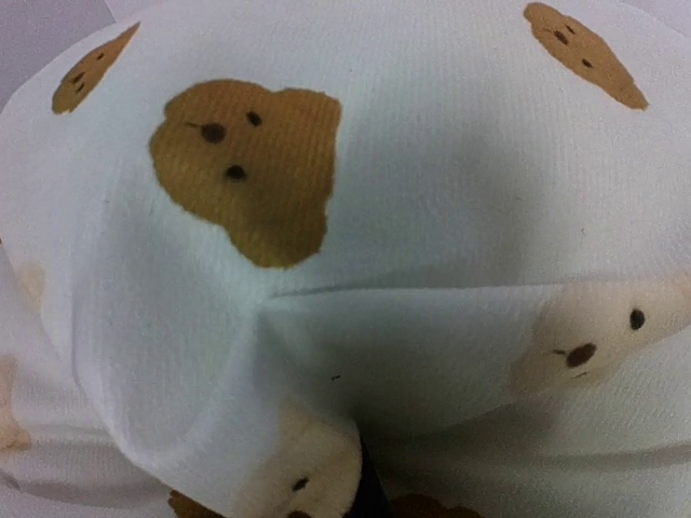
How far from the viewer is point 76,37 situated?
0.38m

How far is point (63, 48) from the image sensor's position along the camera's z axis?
366 millimetres
